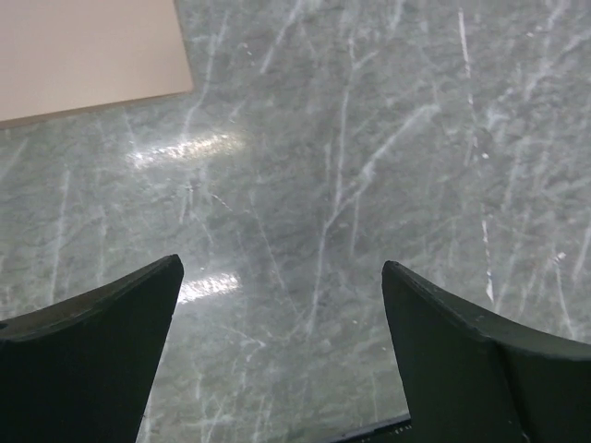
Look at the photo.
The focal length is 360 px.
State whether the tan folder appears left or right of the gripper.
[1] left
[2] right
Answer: 1
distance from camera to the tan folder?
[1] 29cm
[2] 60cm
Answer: 1
